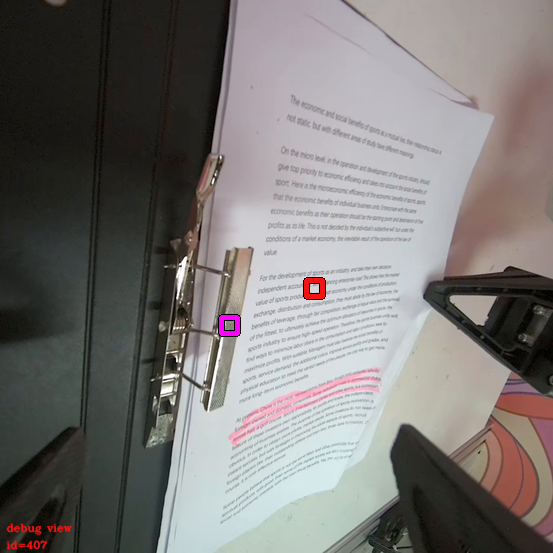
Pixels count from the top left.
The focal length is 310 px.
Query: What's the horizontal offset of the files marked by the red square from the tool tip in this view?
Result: Right by 5.2 cm.
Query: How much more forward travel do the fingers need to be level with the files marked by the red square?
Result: 10.1 cm.
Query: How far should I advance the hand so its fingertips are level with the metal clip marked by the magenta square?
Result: 4.2 cm.
